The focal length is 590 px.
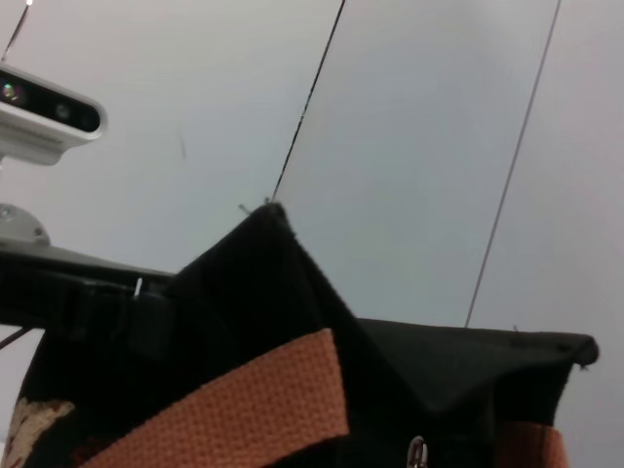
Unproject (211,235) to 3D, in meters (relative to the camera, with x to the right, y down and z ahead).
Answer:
(-0.156, 0.000, 0.854)

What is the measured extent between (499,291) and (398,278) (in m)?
0.122

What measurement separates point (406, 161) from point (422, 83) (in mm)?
100

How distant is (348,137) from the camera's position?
2.538ft

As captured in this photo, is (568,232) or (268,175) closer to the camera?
(568,232)

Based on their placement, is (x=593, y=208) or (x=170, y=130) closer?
(x=593, y=208)

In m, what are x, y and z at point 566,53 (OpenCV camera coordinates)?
(0.260, -0.191, 0.624)

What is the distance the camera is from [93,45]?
0.729 metres

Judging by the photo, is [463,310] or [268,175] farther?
[268,175]

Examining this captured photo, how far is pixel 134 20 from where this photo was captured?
754 mm

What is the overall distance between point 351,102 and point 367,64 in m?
0.054

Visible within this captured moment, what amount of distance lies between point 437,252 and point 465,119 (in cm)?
15.6

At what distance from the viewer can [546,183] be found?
23.30 inches

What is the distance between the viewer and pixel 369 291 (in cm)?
69.1

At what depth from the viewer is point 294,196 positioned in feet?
2.675

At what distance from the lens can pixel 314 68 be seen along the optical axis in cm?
88.5

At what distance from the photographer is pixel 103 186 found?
759 millimetres
